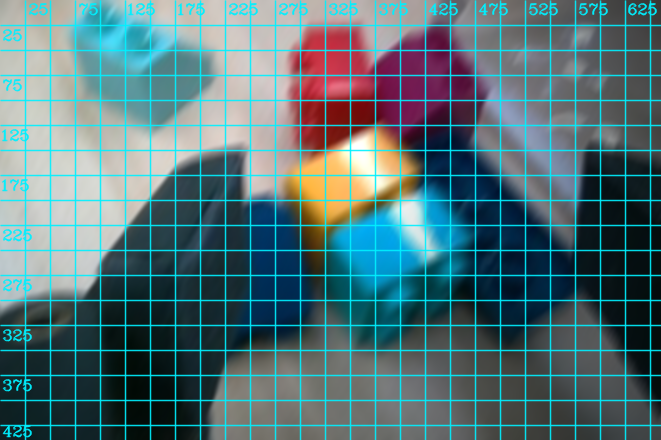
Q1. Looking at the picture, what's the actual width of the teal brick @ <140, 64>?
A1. 43 mm

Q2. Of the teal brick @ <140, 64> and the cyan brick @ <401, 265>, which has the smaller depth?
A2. the cyan brick

